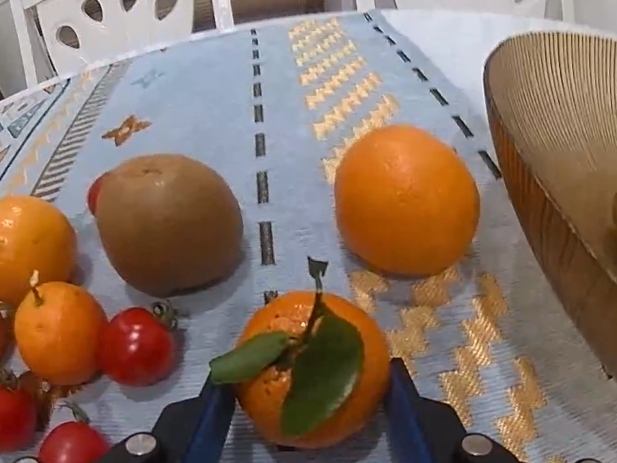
If a scanner bar swept this photo starting at its right side, which would it pass over sooner, the leafy mandarin near (312,369) or the orange near (406,200)?
Answer:
the orange
After a horizontal flip of the picture, which one should I tell a viewer is the leftmost, the orange near (406,200) or the leafy mandarin near (312,369)?
Answer:
the orange
